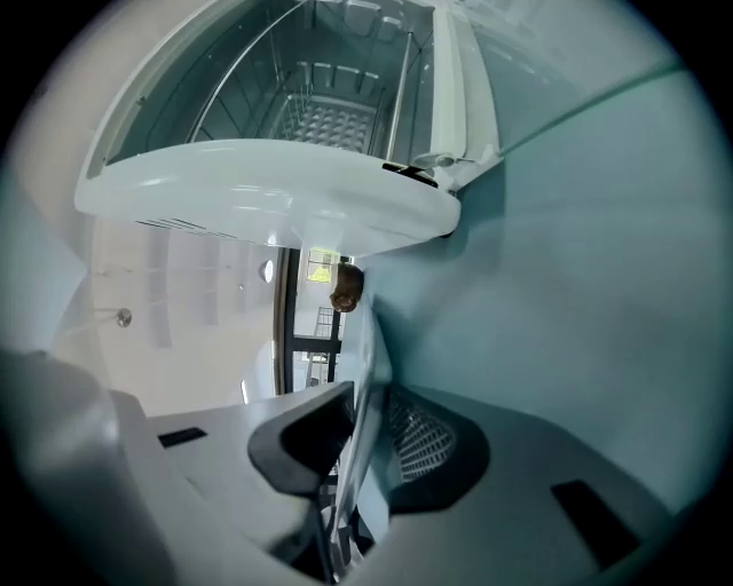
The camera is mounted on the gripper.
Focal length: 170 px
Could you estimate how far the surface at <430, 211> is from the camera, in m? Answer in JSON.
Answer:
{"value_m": 0.073}
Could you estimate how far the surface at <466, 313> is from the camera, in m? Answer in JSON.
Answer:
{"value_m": 0.093}
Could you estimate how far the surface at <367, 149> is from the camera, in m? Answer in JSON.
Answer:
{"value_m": 0.277}
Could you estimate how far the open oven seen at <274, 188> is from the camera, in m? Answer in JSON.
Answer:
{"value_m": 0.071}
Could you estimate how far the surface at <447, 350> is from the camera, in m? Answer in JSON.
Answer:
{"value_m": 0.104}
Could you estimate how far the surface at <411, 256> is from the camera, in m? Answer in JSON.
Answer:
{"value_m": 0.169}
